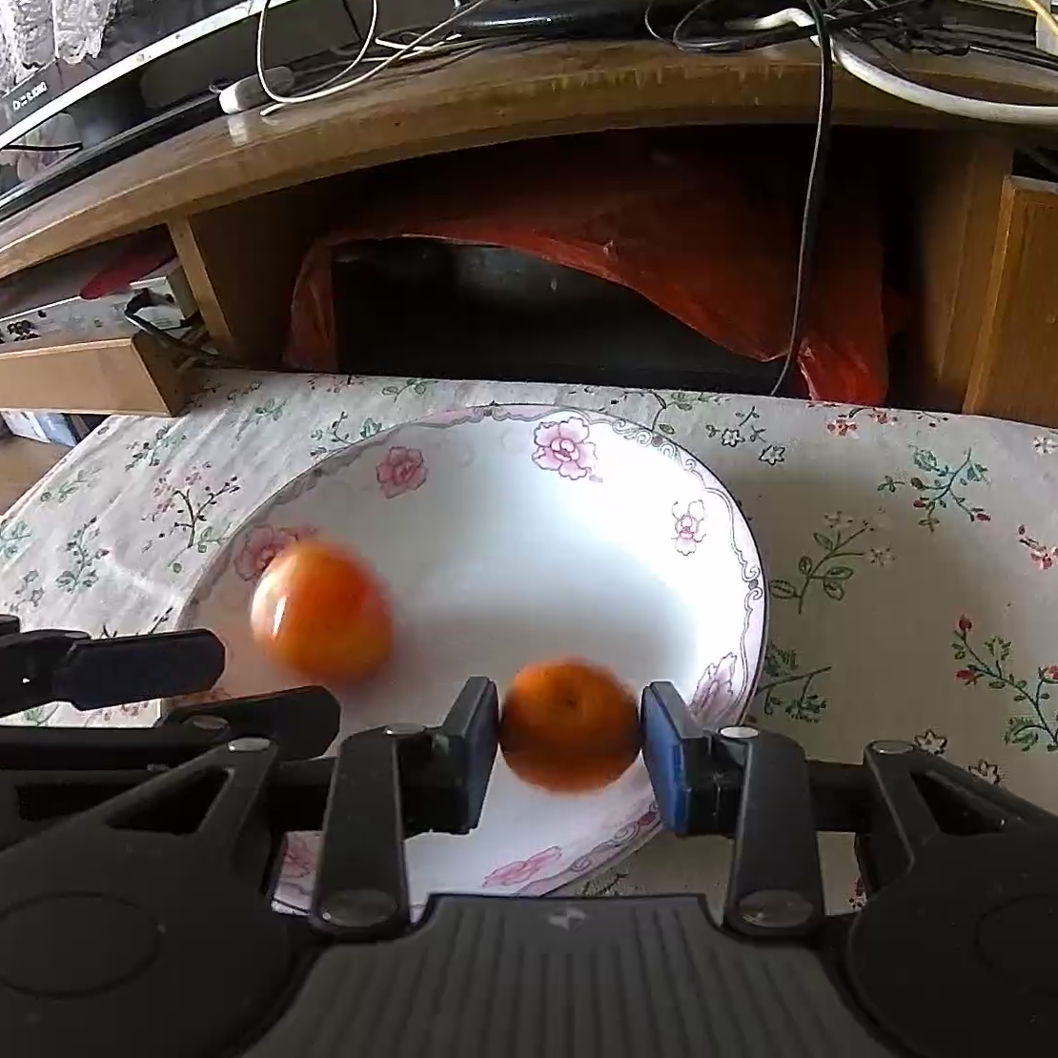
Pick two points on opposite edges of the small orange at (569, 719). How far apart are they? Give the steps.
Physical size ≈ 2.7 cm
Endpoints: (569, 659), (569, 792)
Size in pixels = 792 - 659 = 133 px
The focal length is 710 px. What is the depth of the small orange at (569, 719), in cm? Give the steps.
Depth = focal length · physical size / size in pixels = 710 · 2.7 / 133 = 14.4 cm
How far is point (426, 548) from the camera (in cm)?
25.2
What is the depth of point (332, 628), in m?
0.194
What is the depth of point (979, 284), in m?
0.300
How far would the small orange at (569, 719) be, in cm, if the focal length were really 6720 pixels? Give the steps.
Depth = focal length · physical size / size in pixels = 6720 · 2.7 / 133 = 136.4 cm
